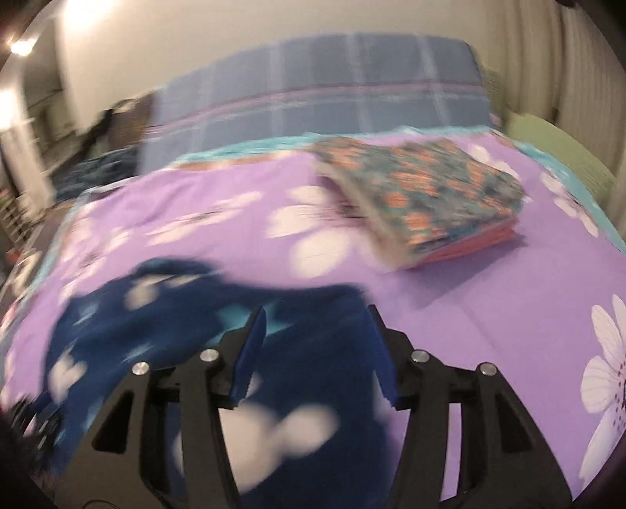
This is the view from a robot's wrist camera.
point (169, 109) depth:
79.5 centimeters
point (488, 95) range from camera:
65.5 centimeters
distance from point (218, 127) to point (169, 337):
83.7 centimeters
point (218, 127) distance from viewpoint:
77.1 centimeters
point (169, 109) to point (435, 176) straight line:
109.4 centimeters
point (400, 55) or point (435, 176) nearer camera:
Point (435, 176)
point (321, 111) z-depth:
75.7 centimeters
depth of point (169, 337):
16.7 centimeters
